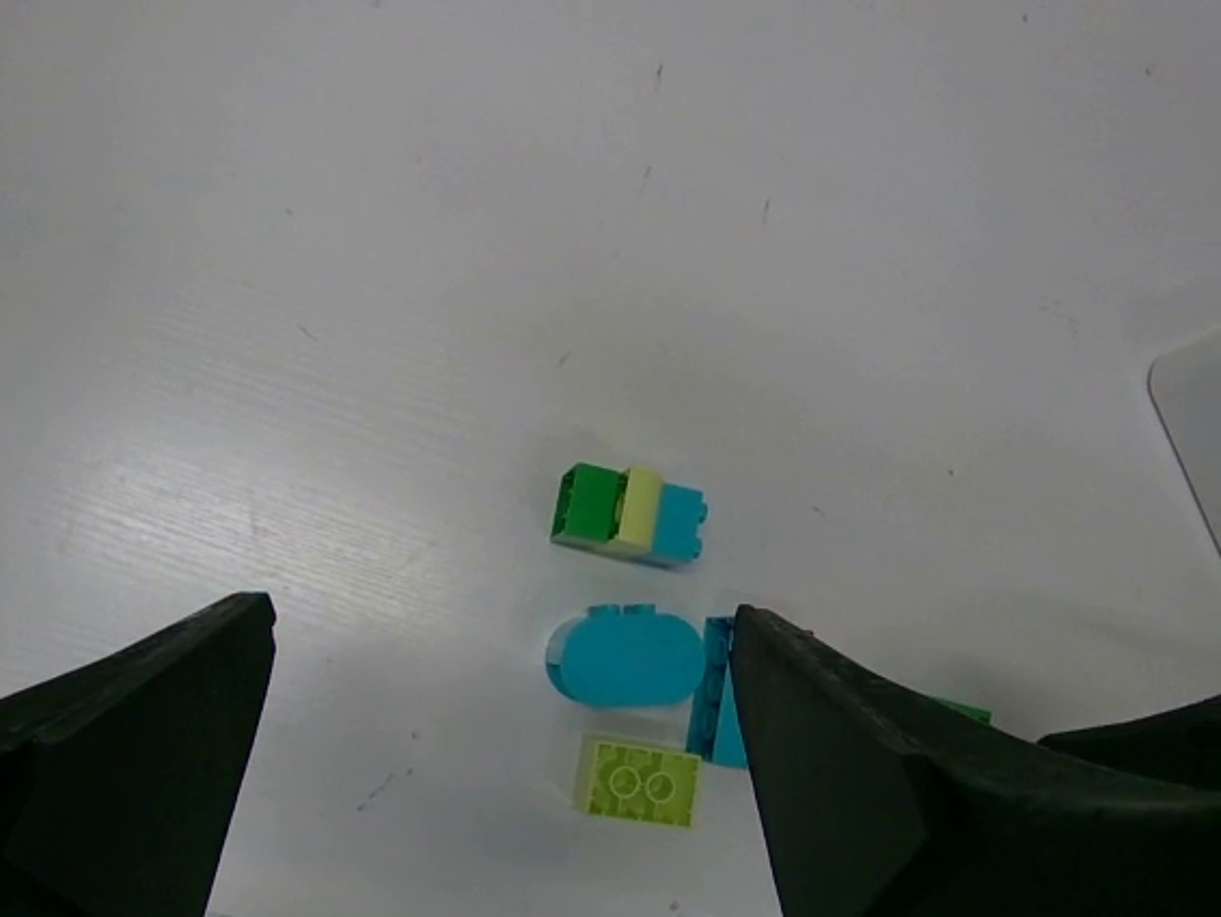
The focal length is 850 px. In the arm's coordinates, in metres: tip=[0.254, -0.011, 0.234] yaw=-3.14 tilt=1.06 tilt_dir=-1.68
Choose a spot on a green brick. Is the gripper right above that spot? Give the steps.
Green brick: pixel (585, 508)
Spot straight below the gripper: (413, 646)
Error right in the image ≈ 0.067 m
Error up in the image ≈ 0.057 m
Image right, in the arm's axes = (cos(yaw), sin(yaw)) = (cos(-3.14), sin(-3.14)) = (-1.000, -0.002)
Image up, in the arm's axes = (-sin(yaw), cos(yaw)) = (0.002, -1.000)
Move = error right * image right + error up * image up = 0.067 * (-1.000, -0.002) + 0.057 * (0.002, -1.000) = (-0.067, -0.057) m
Goal = tip + move = (0.254, -0.011) + (-0.067, -0.057) = (0.187, -0.068) m
Length of the move = sqrt((-0.067)^2 + (-0.057)^2) = 0.088 m
Lined up (within 0.02 m)? 0.088 >= 0.02, so no
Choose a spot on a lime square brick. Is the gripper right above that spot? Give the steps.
Lime square brick: pixel (628, 782)
Spot straight below the gripper: (413, 646)
Error right in the image ≈ 0.091 m
Error up in the image ≈ -0.056 m
Image right, in the arm's axes = (cos(yaw), sin(yaw)) = (cos(-3.14), sin(-3.14)) = (-1.000, -0.002)
Image up, in the arm's axes = (-sin(yaw), cos(yaw)) = (0.002, -1.000)
Move = error right * image right + error up * image up = 0.091 * (-1.000, -0.002) + (-0.056) * (0.002, -1.000) = (-0.091, 0.056) m
Goal = tip + move = (0.254, -0.011) + (-0.091, 0.056) = (0.163, 0.045) m
Length of the move = sqrt((-0.091)^2 + 0.056^2) = 0.107 m
Lined up (within 0.02 m)? 0.107 >= 0.02, so no
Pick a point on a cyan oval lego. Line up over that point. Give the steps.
Cyan oval lego: pixel (633, 657)
Spot straight below the gripper: (413, 646)
Error right in the image ≈ 0.088 m
Error up in the image ≈ -0.004 m
Image right, in the arm's axes = (cos(yaw), sin(yaw)) = (cos(-3.14), sin(-3.14)) = (-1.000, -0.002)
Image up, in the arm's axes = (-sin(yaw), cos(yaw)) = (0.002, -1.000)
Move = error right * image right + error up * image up = 0.088 * (-1.000, -0.002) + (-0.004) * (0.002, -1.000) = (-0.088, 0.004) m
Goal = tip + move = (0.254, -0.011) + (-0.088, 0.004) = (0.166, -0.007) m
Length of the move = sqrt((-0.088)^2 + 0.004^2) = 0.088 m
Lined up before the move (within 0.02 m)? 0.088 >= 0.02, so no
